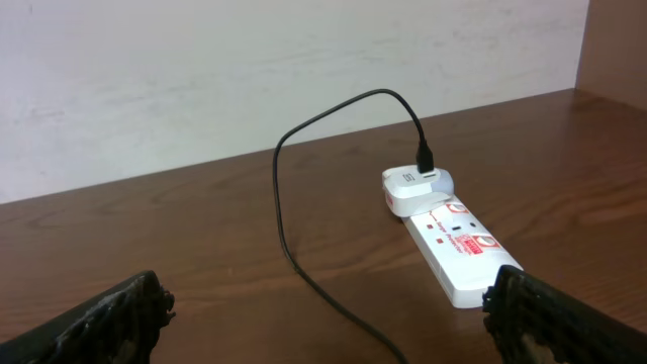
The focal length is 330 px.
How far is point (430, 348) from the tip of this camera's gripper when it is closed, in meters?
0.194

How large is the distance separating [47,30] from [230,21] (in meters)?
0.270

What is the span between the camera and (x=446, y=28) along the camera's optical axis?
0.542 metres

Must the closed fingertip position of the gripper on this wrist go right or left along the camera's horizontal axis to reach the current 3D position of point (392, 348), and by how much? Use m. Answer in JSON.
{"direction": "right", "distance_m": 0.055}

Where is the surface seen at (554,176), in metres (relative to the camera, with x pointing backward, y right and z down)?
(-0.399, 0.287, -0.005)

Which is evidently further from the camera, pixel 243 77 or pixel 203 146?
pixel 203 146

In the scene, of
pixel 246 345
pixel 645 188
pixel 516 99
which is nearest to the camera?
pixel 246 345

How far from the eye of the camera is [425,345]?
247 millimetres

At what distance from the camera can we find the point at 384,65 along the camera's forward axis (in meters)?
0.559

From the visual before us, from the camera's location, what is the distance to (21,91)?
0.518 metres

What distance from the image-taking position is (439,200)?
341 mm

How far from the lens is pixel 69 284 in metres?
0.380

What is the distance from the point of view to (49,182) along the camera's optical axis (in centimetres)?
59.5

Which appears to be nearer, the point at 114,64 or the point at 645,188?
the point at 645,188

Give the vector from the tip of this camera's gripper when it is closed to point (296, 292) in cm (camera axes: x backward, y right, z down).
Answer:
(-21.8, -2.3, 7.2)

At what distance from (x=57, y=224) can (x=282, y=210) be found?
36.9 centimetres

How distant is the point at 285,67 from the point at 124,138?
12.12 inches

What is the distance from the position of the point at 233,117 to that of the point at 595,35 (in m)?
0.642

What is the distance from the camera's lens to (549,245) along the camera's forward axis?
12.20 inches

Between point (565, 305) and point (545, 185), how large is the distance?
0.386 m

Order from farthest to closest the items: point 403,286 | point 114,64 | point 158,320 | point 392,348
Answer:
point 114,64, point 403,286, point 392,348, point 158,320

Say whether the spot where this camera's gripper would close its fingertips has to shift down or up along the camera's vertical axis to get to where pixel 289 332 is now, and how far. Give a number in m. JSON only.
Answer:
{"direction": "down", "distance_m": 0.094}

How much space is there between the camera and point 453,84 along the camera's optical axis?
589mm

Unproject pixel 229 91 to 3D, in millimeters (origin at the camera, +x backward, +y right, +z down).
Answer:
(-552, -153, -150)

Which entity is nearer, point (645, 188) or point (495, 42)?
point (645, 188)

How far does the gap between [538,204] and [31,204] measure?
0.798 m

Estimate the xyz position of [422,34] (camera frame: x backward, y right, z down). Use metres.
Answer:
(-0.543, 0.169, -0.242)
